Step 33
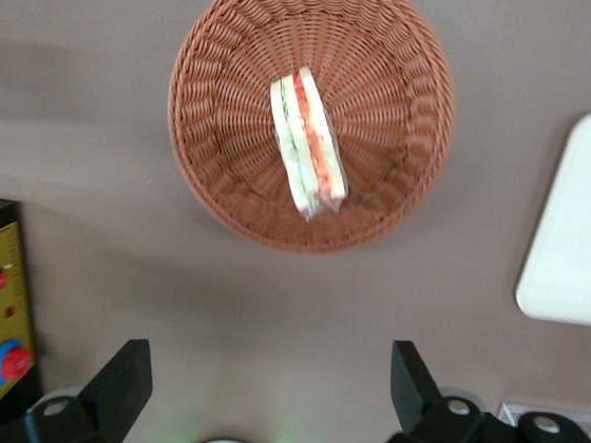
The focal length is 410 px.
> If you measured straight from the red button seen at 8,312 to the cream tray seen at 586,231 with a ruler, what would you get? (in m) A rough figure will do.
0.73
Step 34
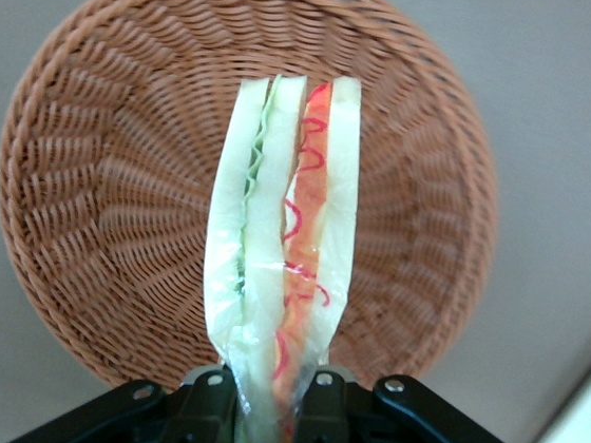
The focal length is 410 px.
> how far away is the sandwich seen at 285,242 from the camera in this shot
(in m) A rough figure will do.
0.13
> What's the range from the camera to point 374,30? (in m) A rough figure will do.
0.21
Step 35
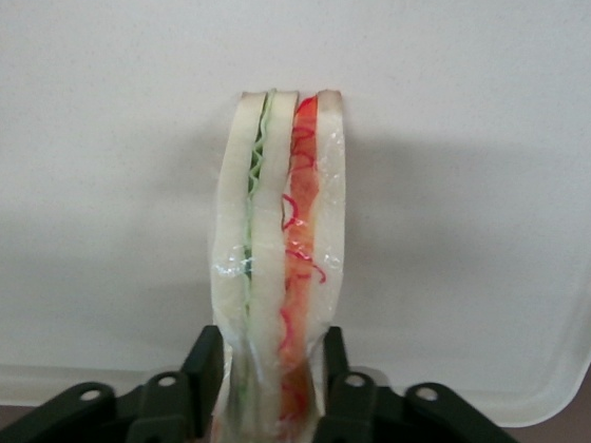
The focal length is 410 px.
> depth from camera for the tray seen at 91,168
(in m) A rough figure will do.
0.20
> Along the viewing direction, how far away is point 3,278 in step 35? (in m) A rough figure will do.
0.22
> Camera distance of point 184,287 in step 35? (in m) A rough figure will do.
0.22
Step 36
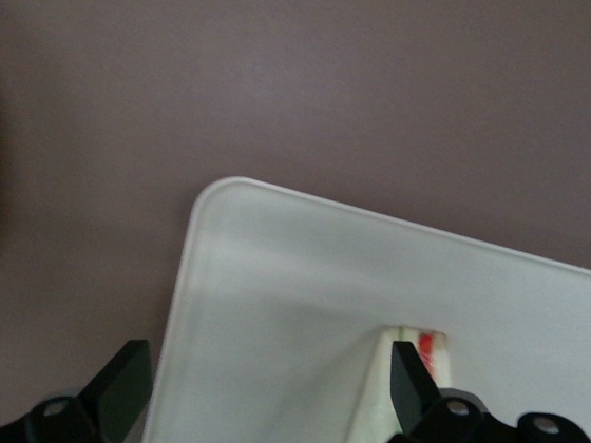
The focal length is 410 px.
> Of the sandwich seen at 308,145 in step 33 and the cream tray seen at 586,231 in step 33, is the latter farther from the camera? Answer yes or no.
yes
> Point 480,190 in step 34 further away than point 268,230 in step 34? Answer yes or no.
yes
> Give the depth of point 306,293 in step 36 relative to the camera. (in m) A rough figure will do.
0.30
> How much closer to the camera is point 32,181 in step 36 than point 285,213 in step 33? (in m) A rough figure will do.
0.20
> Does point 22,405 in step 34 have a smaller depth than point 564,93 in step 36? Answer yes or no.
no
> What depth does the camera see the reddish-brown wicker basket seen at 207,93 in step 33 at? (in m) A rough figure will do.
0.45
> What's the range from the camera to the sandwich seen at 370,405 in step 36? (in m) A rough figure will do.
0.32
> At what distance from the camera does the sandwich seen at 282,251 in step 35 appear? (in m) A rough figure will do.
0.15
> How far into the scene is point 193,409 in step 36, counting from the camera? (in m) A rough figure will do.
0.33
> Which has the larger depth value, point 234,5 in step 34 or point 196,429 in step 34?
point 234,5 in step 34
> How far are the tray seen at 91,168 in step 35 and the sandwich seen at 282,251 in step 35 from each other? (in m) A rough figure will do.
0.11
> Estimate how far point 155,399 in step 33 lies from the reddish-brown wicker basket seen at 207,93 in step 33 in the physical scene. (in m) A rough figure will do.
0.47
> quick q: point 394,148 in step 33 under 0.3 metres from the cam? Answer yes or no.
no
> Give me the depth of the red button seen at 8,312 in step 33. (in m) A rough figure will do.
0.53
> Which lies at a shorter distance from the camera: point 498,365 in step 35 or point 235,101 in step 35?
point 235,101 in step 35
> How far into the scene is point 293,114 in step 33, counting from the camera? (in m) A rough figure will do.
0.41
